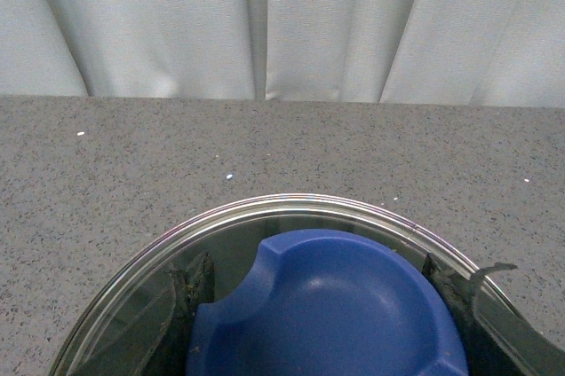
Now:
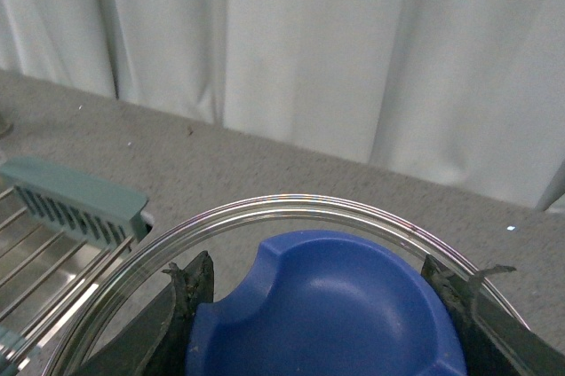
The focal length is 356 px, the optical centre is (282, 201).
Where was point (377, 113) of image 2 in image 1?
[51, 32]
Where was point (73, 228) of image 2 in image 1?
out of view
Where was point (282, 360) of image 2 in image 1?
moved
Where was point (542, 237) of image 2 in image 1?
[249, 125]
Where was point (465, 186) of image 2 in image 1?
[183, 95]
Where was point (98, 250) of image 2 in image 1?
out of view
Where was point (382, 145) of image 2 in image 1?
[89, 71]
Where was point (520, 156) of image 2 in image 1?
[206, 48]
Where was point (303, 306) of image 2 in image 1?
moved
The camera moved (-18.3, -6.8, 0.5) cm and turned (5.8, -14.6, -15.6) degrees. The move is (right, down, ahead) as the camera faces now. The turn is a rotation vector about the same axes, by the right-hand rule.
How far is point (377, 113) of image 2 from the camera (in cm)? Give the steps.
Same point in image 1: (51, 32)
Lens distortion: small
Corrected for the turn = (51, 32) rotated by (-5.8, 14.6, 15.6) degrees = (209, 52)
Parallax in x = 209 − 377 = -168 px
Pixels from centre = 209 − 282 = -73 px
Depth = (focal length × move right − pixels from centre × move ahead) ÷ parallax = (356 × (-18.3) − (-73) × 0.5) ÷ (-168) = (-6514.8 − (-36.5)) ÷ (-168) = -6478.3 ÷ (-168) = 38.6 cm
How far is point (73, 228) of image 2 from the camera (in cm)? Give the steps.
Same point in image 1: out of view, so can't triangulate
Depth by eye ≈ 42.1 cm
